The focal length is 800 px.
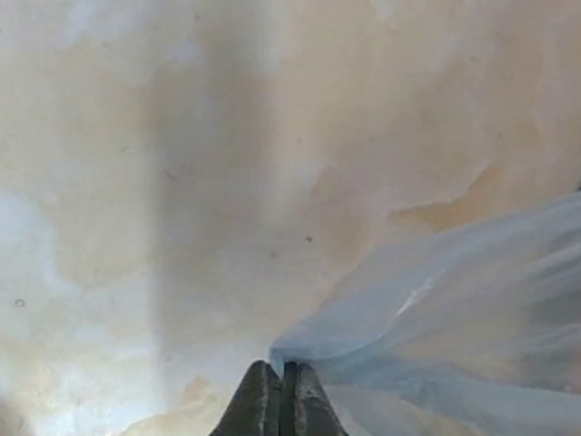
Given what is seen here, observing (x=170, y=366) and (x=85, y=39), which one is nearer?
(x=85, y=39)

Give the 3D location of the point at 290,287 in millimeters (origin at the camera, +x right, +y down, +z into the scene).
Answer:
(0, 15, 171)

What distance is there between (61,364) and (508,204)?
104 millimetres

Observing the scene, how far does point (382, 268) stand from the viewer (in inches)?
6.62

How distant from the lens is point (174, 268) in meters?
0.16

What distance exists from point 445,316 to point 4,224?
0.09 meters

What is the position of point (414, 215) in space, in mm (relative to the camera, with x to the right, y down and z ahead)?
(27, 0, 176)

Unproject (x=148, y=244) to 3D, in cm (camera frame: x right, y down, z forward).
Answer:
(-2.8, 0.5, 15.8)

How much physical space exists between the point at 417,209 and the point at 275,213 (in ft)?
0.11

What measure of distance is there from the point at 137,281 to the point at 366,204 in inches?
2.00

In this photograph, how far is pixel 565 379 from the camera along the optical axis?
17.3 cm

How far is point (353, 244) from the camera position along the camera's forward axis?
173 millimetres

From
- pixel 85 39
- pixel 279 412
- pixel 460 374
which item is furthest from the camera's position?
pixel 460 374

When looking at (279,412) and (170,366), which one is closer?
(279,412)

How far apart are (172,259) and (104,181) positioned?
21 mm

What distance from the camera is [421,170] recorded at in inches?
6.84

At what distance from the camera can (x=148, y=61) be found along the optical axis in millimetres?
149

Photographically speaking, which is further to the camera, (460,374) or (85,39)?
(460,374)

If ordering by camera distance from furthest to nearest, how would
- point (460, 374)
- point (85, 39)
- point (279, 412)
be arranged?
1. point (460, 374)
2. point (85, 39)
3. point (279, 412)

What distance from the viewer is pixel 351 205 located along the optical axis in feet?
0.56

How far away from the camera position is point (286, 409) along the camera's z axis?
12.6 cm

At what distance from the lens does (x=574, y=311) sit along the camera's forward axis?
17.1 centimetres
